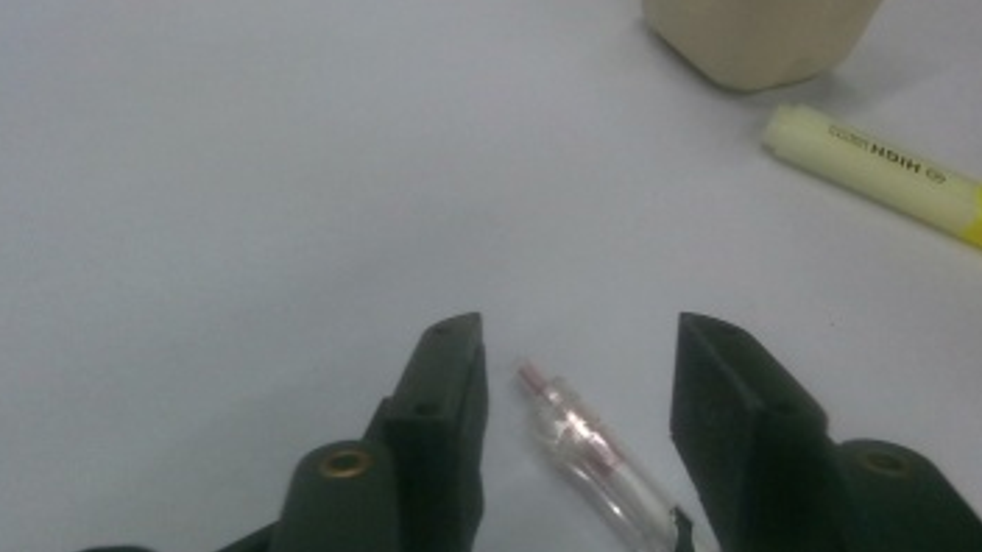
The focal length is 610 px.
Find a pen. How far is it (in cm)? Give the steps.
Pixel: (651, 522)
Edge pixels: (631, 544), (674, 504)
Size in the image = √((674 - 631)² + (544 - 504)²) = 59 px
True size ≈ 1.5 cm
Depth = focal length × true size / size in the image = 610 × 1.5 / 59 = 15.5 cm
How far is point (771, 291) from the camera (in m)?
0.201
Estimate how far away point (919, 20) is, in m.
0.333
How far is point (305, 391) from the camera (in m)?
0.159
